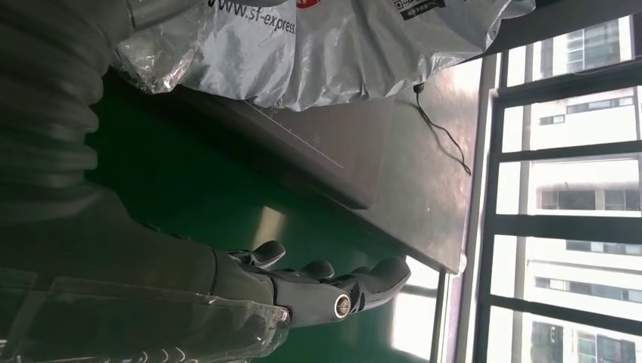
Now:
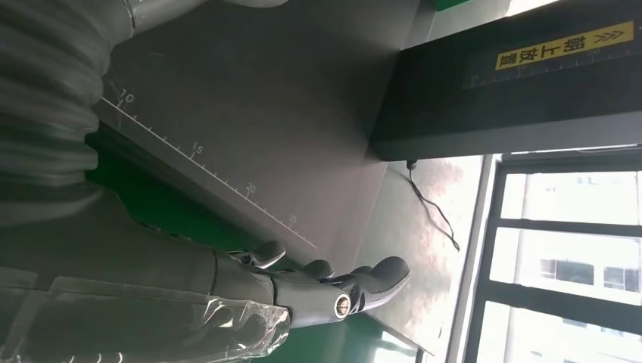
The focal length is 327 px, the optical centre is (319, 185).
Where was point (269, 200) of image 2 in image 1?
[294, 121]
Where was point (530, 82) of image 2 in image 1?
out of view
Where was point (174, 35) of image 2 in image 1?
out of view
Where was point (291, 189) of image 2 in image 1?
[311, 110]
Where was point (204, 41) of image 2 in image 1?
out of view
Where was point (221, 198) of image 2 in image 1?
[249, 119]
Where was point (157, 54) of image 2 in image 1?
out of view
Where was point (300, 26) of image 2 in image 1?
out of view
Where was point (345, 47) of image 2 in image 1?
out of view
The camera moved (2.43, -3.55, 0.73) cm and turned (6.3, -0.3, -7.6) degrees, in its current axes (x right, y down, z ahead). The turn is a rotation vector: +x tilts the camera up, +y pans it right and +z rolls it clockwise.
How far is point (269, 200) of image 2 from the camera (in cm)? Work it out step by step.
Same point in image 1: (294, 121)
Lens distortion: small
With the camera's turn undone = (294, 121) rotated by (-6.3, 0.3, 7.6) degrees = (302, 155)
Shift in y = 155 − 200 = -45 px
Pixels from centre = 155 − 185 = -30 px
Depth = (focal length × move down − pixels from centre × move ahead) ÷ shift = (327 × (-3.55) − (-30) × 0.73) ÷ (-45) = (-1160.85 − (-21.9)) ÷ (-45) = -1138.95 ÷ (-45) = 25.3 cm
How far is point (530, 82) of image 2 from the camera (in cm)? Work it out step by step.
Same point in image 1: out of view, so can't triangulate
Estimated depth ≈ 25.1 cm
